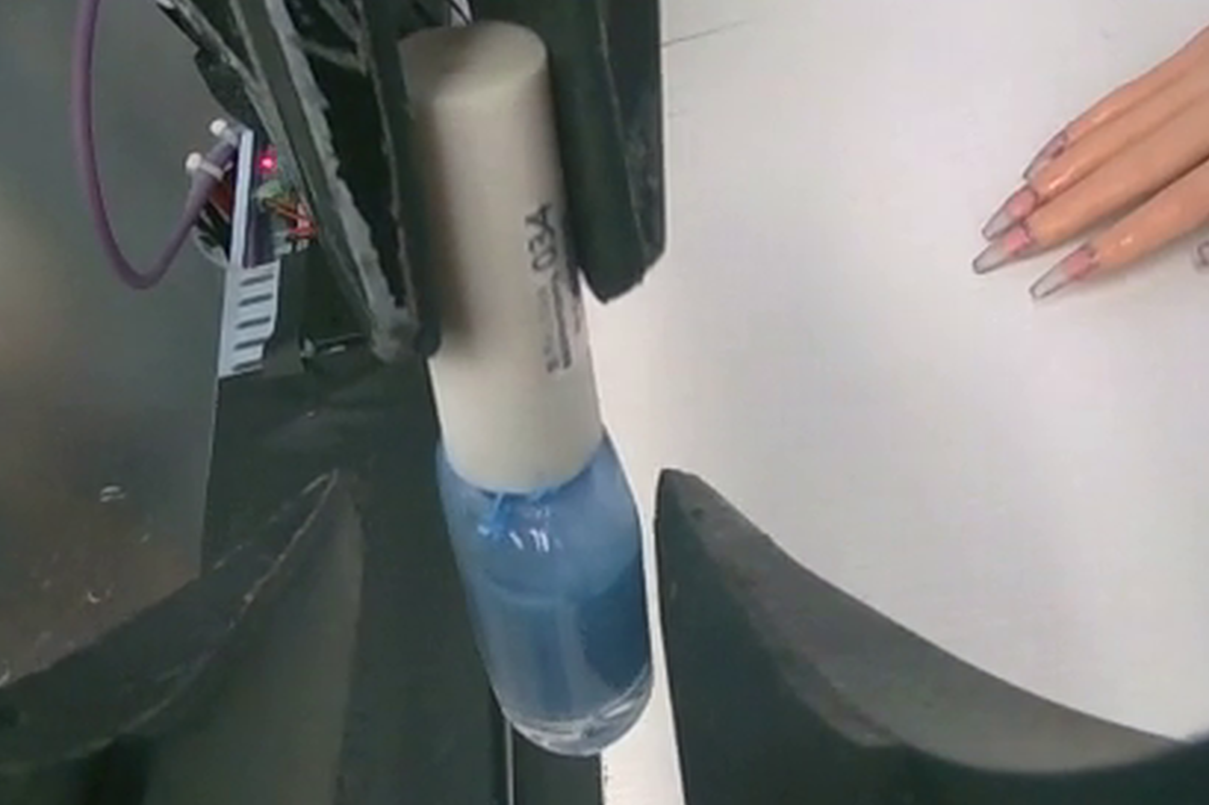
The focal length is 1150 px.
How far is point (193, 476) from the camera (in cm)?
50.6
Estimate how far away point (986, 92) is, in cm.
46.1
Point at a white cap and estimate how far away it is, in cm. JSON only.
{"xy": [517, 393], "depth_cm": 11.0}
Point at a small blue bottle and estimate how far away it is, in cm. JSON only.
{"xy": [535, 496], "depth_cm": 11.8}
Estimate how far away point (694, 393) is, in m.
0.445
